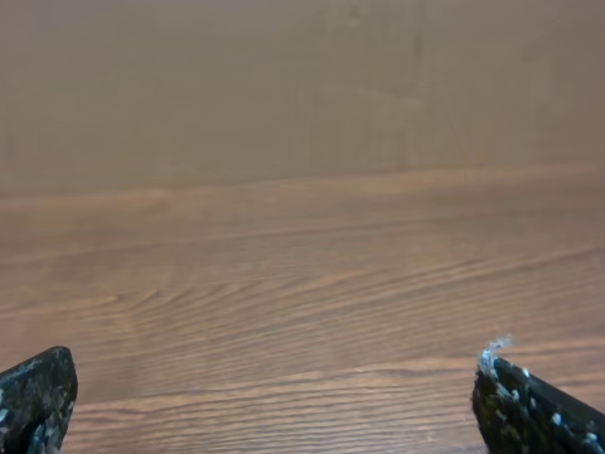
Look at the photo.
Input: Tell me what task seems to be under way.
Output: No clear task; the open gripper holds nothing.
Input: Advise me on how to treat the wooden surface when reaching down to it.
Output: Touch down gently to avoid scratching it.
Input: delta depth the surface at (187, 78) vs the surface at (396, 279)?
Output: The range offset of the surface at (187, 78) beyond the surface at (396, 279) is 12.8 cm.
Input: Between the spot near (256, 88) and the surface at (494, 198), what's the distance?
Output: As the crow flies, the spot near (256, 88) to the surface at (494, 198) is 36.5 cm.
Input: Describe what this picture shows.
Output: Two dark, worn gripper fingertips with whitish flecks show at the lower corners, in front of a bare brown wood-grain surface with a plain, blurry greyish-brown area beyond it.
